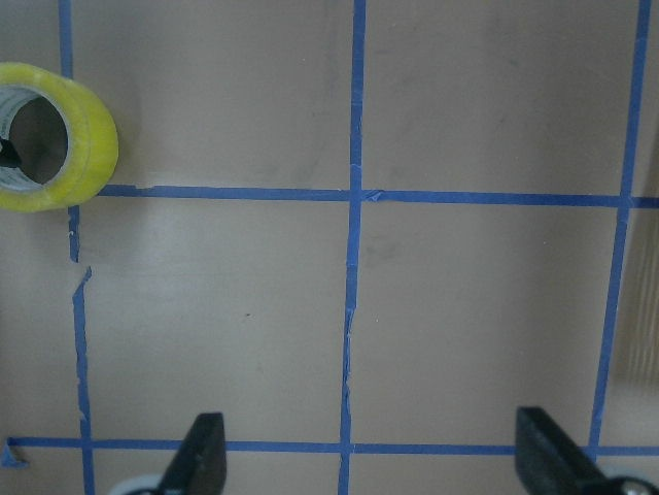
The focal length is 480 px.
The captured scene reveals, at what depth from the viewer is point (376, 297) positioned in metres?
0.432

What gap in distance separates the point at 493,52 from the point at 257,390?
1.187 ft

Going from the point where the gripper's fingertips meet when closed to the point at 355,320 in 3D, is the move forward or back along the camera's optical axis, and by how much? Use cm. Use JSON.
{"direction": "forward", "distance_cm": 27.5}

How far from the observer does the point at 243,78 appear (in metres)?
0.401

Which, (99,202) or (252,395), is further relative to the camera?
(252,395)

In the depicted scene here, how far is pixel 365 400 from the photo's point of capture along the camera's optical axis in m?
0.448

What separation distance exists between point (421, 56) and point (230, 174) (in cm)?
19.0

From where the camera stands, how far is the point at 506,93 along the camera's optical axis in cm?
40.5

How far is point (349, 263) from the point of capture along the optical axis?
0.427 m

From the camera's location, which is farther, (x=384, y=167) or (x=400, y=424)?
(x=400, y=424)

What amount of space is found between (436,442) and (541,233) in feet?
0.716

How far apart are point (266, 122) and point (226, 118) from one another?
0.112 feet

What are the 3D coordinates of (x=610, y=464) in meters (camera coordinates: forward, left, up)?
(0.461, -0.270, -0.210)

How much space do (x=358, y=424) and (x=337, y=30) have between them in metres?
0.351

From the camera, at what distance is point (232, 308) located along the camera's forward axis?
1.418 feet

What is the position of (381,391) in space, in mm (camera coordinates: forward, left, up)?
(447, -46, -134)

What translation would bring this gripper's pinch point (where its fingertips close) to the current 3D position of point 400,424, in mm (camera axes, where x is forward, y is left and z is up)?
(292, -53, -109)

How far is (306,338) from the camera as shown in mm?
438

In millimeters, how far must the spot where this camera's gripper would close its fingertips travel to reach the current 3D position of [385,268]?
273

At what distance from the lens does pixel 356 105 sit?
405 mm

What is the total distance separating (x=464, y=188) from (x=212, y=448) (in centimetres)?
34.0

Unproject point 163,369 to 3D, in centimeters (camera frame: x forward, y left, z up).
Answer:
(44.1, 15.5, -11.2)

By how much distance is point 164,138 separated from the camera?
408 mm

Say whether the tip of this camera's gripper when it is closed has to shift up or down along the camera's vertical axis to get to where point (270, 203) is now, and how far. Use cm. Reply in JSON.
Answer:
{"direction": "up", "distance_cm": 9.6}

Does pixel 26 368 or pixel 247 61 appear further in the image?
pixel 26 368
